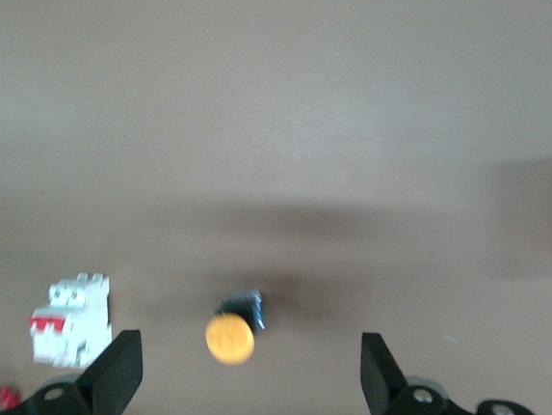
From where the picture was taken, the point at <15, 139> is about 15 inches away.
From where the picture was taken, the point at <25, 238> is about 16 inches away.
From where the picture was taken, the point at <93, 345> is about 15 inches away.
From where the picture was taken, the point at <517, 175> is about 13 inches away.
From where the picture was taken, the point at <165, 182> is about 15 inches away.
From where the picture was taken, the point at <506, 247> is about 14 inches away.
